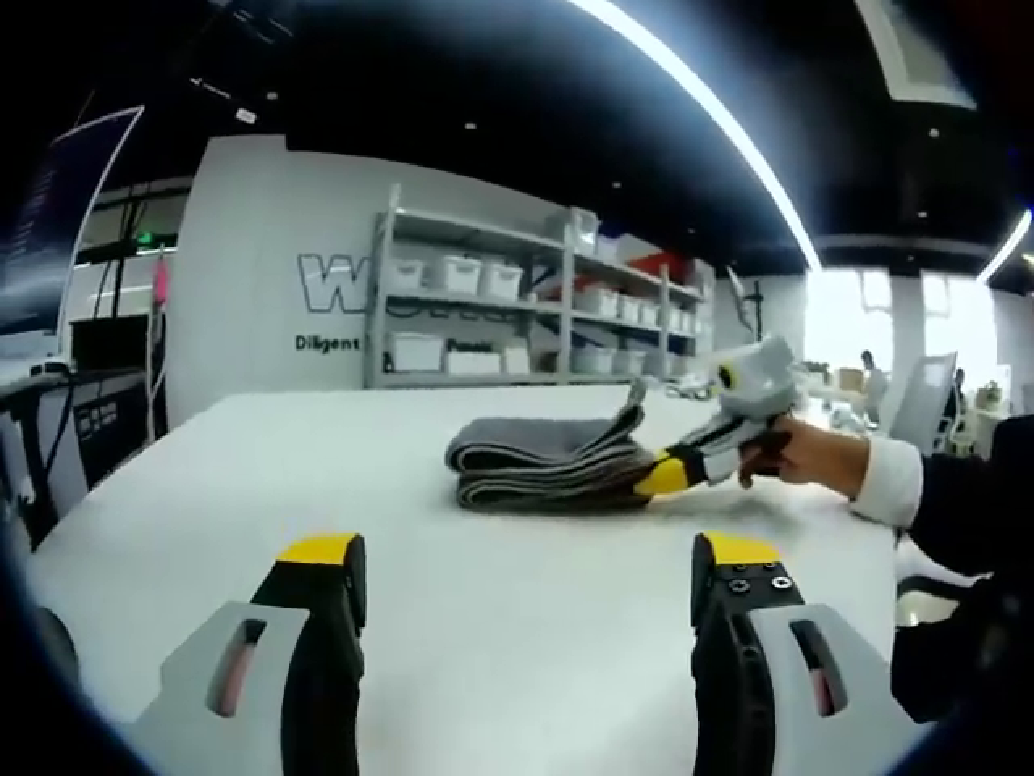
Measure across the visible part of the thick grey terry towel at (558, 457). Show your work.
Actual span ≈ 15.6 cm
Opposite edges: (460, 474), (636, 444)
Apparent span = √((636 − 460)² + (474 − 444)²) = 179 px
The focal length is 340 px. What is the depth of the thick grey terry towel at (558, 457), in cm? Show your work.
Depth = focal length × actual span ÷ apparent span = 340 × 15.6 ÷ 179 = 29.6 cm
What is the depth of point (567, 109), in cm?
204.5
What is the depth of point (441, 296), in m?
2.217
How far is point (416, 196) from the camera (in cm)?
261.7
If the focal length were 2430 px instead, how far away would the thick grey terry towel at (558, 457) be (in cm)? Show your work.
Depth = focal length × actual span ÷ apparent span = 2430 × 15.6 ÷ 179 = 211.8 cm
